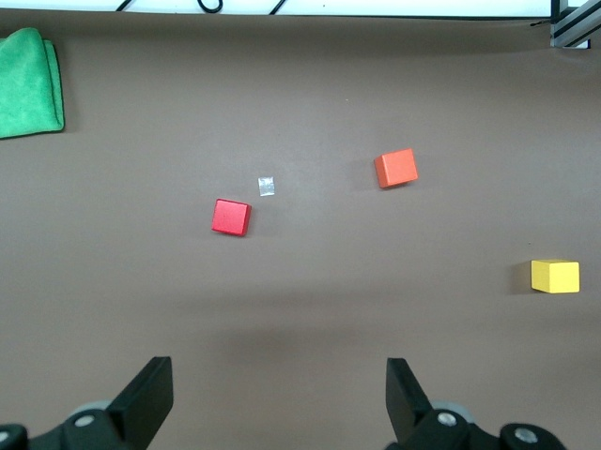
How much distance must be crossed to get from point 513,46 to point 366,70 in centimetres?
25.8

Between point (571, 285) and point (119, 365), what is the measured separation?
2.467 feet

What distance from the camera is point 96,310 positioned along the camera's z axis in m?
0.594

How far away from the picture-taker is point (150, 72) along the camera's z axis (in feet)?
1.929

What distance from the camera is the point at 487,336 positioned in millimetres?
630

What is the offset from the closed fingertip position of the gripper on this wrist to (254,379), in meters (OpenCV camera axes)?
(-0.073, 0.191, 0.446)

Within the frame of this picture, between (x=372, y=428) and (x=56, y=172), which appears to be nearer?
(x=56, y=172)

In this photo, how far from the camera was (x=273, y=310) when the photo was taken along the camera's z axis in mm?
609

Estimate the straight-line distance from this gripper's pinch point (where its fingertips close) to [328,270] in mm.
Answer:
451

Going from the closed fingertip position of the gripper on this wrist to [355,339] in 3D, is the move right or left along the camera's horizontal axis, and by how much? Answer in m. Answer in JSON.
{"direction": "right", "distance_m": 0.099}

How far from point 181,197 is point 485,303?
0.549m

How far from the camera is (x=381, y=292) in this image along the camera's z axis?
61.8 cm

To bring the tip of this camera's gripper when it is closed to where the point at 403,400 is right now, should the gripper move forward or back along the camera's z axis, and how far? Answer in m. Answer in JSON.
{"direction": "back", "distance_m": 0.042}

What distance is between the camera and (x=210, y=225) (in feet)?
1.969

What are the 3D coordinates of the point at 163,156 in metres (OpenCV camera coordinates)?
(-0.228, -0.120, 0.593)

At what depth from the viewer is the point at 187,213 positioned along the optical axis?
1.960 feet

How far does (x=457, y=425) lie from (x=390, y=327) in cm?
54.1

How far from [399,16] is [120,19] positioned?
1.504ft

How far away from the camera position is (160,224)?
596 mm

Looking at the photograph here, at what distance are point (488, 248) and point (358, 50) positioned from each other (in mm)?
405

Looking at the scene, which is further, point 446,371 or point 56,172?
point 446,371

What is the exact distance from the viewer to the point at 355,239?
0.613 m

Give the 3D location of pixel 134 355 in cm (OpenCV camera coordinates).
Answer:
(-27.9, 21.0, 59.9)

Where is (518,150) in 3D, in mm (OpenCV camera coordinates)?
(372, -136, 624)
